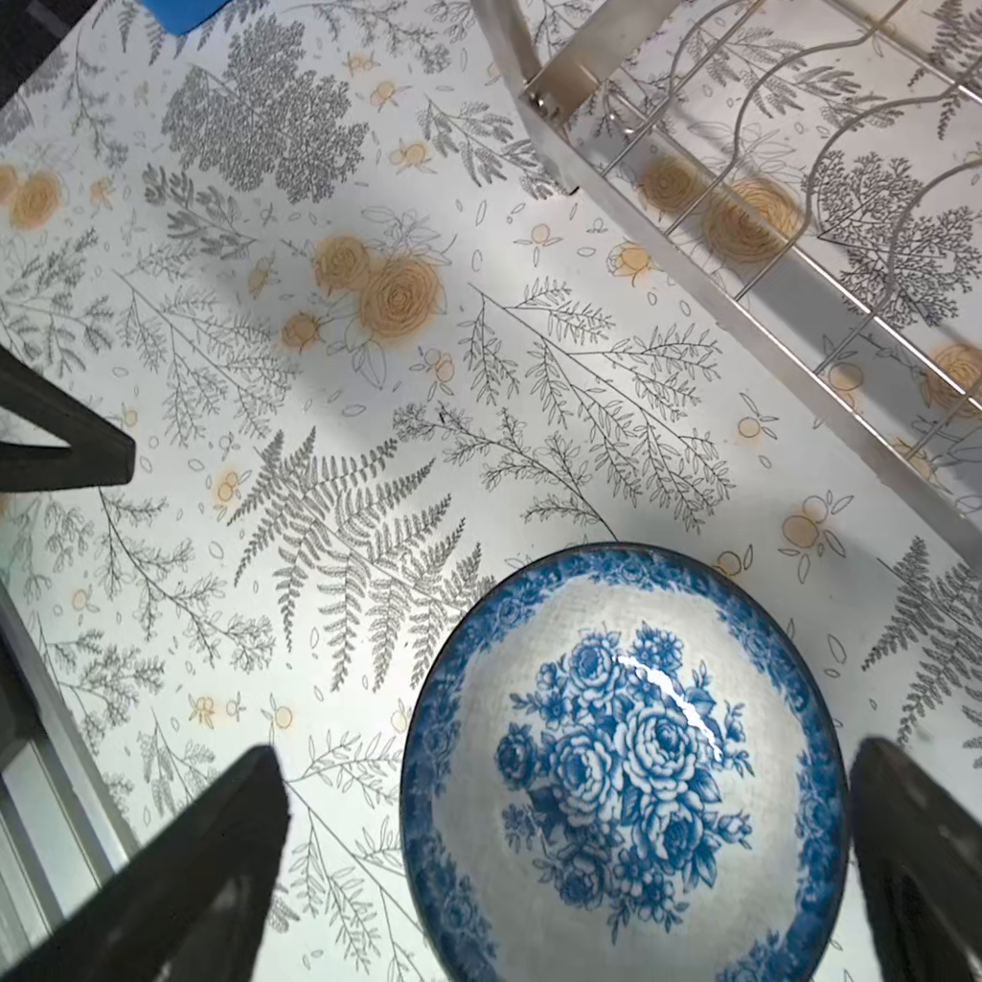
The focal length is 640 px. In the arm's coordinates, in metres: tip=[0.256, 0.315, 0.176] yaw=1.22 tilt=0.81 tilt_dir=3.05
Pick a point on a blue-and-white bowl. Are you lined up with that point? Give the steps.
Blue-and-white bowl: at (627, 784)
Where the gripper would land, going straight down: (665, 699)
Gap right in the picture ~ -0.013 m
Gap up in the picture ~ -0.025 m
Picture right, in the arm's axes = (cos(yaw), sin(yaw)) = (cos(1.22), sin(1.22)) = (0.344, 0.939)
Picture up, in the arm's axes = (-sin(yaw), cos(yaw)) = (-0.939, 0.344)
Move = gap right * picture right + gap up * picture up = -0.013 * (0.344, 0.939) + (-0.025) * (-0.939, 0.344) = (0.019, -0.021) m
Target = tip + move = (0.256, 0.315) + (0.019, -0.021) = (0.275, 0.294) m
Distance to move = sqrt(0.019**2 + (-0.021)**2) = 0.028 m
Lined up (within 0.02 m)? 0.028 >= 0.02, so no
